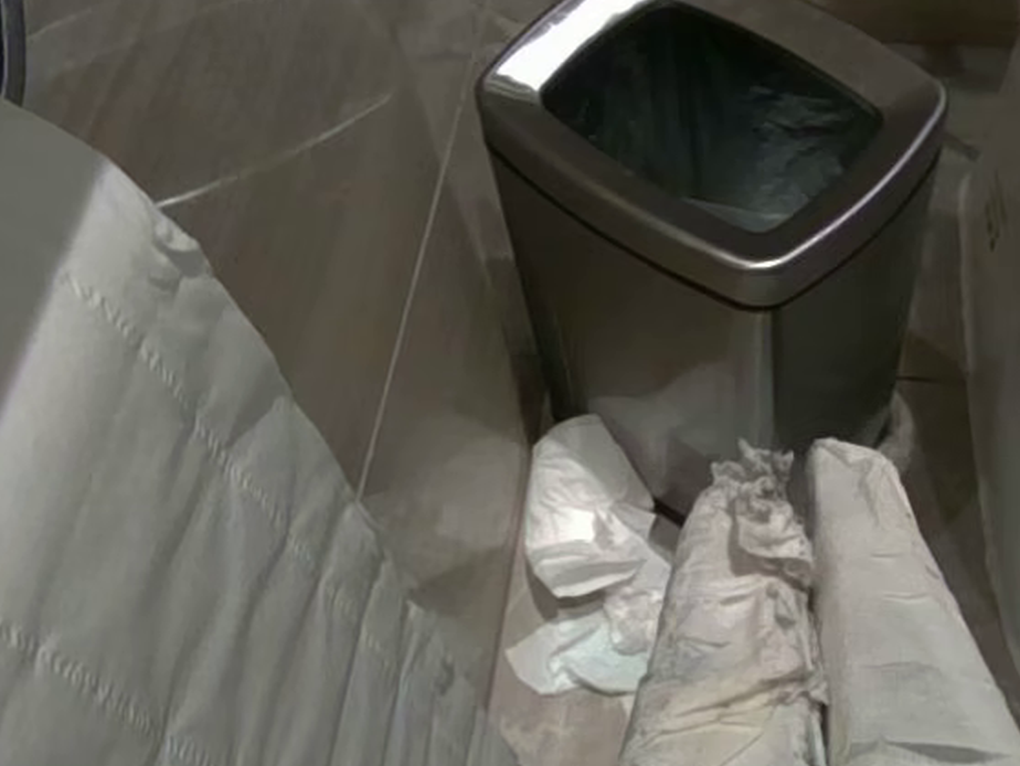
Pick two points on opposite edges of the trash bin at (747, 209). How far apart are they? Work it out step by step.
Physical span: about 24.2 cm
Edge pixels: (519, 267), (932, 163)
Span in the image = sqrt((932 - 519)^2 + (267 - 163)^2) = 426 px
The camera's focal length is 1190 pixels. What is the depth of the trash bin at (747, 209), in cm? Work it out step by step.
Depth = focal length * physical span / span in the image = 1190 * 24.2 / 426 = 67.6 cm
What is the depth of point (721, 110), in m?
0.71
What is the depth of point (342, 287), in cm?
51.1
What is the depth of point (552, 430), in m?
0.84
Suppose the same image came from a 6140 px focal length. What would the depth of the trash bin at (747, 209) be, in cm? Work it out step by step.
Depth = focal length * physical span / span in the image = 6140 * 24.2 / 426 = 348.8 cm
